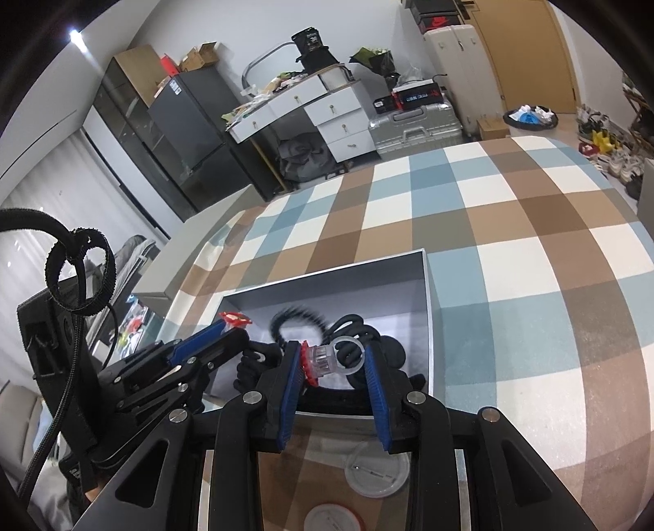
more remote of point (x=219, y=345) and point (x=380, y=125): Point (x=380, y=125)
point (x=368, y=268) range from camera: 0.160 m
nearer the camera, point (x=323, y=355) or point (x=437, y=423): Point (x=437, y=423)
